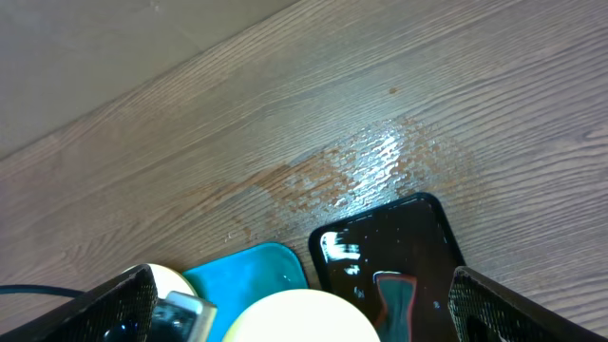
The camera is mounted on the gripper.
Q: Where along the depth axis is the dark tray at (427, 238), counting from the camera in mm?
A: 422 millimetres.
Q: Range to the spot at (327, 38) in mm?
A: Approximately 508 millimetres.
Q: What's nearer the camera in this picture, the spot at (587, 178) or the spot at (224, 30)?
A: The spot at (587, 178), I think.
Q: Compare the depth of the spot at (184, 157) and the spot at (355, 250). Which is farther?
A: The spot at (184, 157), it's more distant.
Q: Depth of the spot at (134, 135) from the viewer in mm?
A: It's roughly 596 millimetres from the lens.
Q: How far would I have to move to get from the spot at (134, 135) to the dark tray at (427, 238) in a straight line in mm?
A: 552 millimetres
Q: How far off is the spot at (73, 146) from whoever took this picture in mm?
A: Looks like 637 millimetres.
